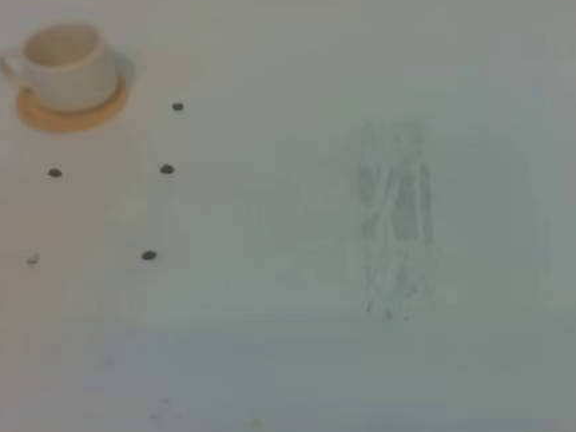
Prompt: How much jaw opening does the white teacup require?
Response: 0.055 m

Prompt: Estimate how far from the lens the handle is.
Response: 0.521 m

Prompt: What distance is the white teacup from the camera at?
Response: 0.507 m

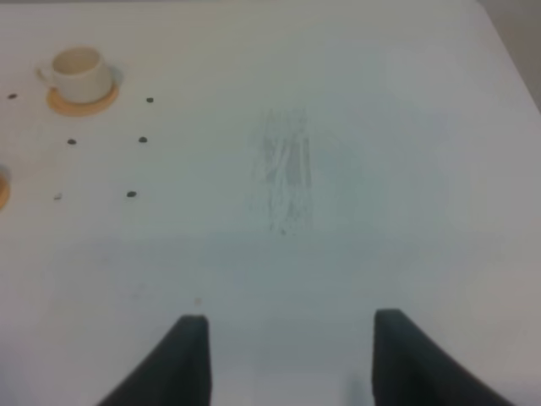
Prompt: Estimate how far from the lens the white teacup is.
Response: 0.506 m

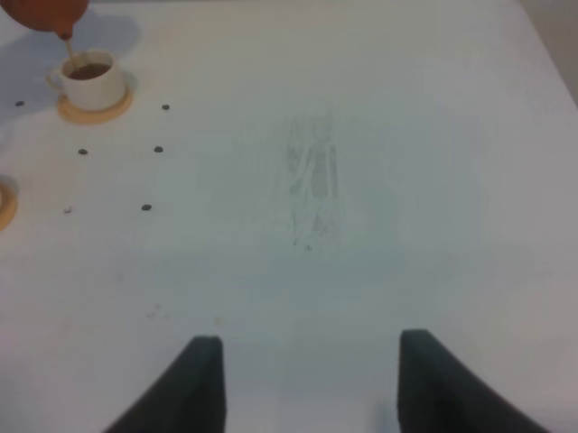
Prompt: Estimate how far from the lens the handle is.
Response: 0.544 m

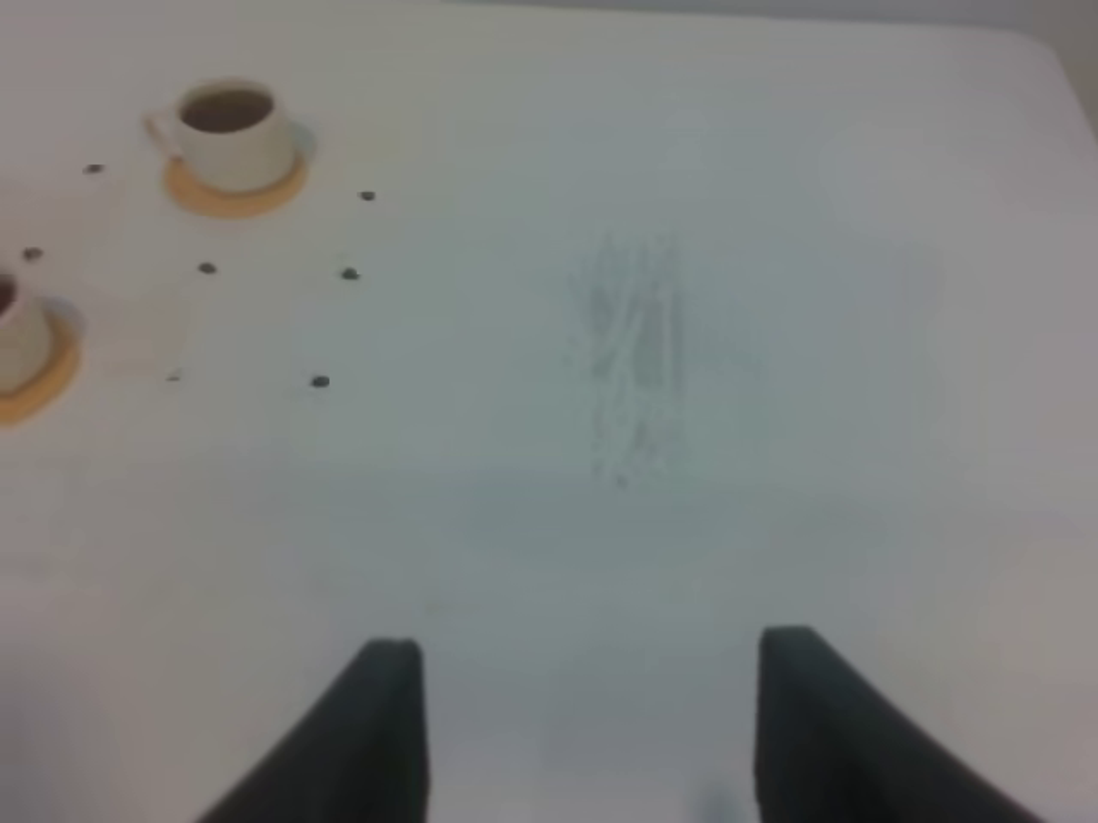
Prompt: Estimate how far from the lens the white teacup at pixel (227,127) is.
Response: 0.543 m

